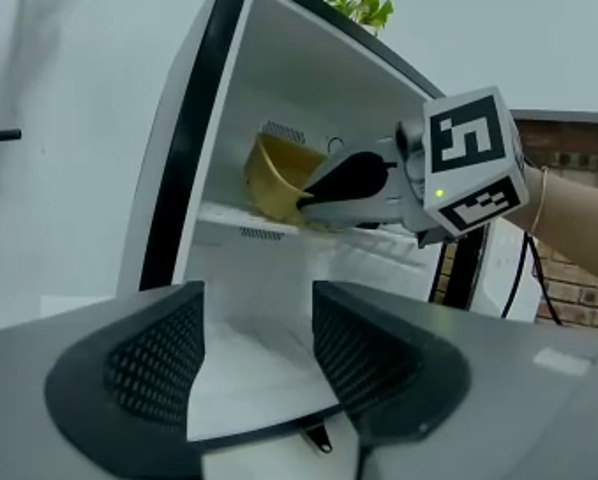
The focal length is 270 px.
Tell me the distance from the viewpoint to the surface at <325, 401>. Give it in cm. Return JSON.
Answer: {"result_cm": 34.5}
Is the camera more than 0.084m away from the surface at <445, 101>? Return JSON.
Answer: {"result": true}
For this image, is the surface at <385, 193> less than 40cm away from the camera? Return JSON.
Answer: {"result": true}
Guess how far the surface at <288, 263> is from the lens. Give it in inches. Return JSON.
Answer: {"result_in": 19.8}
